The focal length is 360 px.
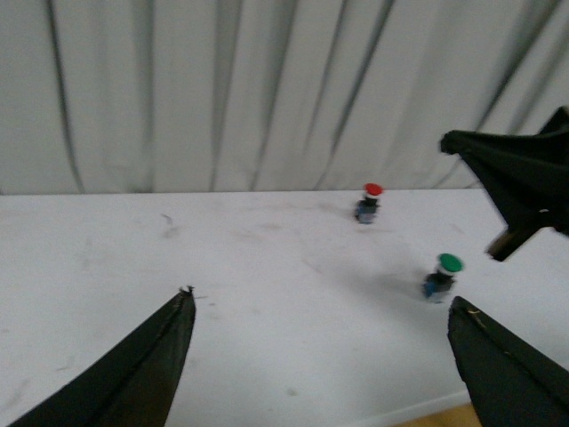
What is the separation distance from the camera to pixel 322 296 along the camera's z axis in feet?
1.716

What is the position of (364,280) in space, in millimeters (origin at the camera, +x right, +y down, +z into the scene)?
(128, 100, 569)

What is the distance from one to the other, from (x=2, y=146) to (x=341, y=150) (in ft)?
1.895

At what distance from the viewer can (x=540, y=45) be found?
681mm

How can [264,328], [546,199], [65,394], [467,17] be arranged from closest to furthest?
1. [65,394]
2. [546,199]
3. [264,328]
4. [467,17]

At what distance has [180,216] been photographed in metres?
0.628

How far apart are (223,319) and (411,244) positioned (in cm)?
39.5

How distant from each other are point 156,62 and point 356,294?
452mm

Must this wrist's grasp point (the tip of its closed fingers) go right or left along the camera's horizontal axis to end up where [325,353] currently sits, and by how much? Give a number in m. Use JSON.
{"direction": "right", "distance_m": 0.042}

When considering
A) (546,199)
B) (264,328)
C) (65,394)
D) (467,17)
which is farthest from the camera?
(467,17)

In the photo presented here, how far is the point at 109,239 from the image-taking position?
0.549m

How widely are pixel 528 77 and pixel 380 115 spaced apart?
32.5 centimetres

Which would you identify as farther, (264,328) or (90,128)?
(90,128)

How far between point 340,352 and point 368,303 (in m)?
0.106

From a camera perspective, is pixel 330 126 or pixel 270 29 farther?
pixel 330 126

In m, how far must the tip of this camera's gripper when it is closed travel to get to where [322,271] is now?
0.477

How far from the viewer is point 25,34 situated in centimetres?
45.2

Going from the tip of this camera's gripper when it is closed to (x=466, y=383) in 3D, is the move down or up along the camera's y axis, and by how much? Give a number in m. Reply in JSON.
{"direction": "down", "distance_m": 0.021}

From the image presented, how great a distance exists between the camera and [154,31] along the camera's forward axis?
0.487 metres

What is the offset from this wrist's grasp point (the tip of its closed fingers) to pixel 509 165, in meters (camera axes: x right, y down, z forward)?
(0.150, -0.058, 0.146)

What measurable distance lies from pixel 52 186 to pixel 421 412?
25.63 inches

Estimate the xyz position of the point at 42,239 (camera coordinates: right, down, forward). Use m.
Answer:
(-0.362, 0.032, 0.523)

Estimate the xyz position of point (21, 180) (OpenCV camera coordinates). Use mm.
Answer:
(-435, -63, 580)

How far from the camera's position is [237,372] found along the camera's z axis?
1.309 ft

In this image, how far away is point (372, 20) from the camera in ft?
1.874

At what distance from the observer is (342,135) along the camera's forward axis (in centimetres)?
69.6
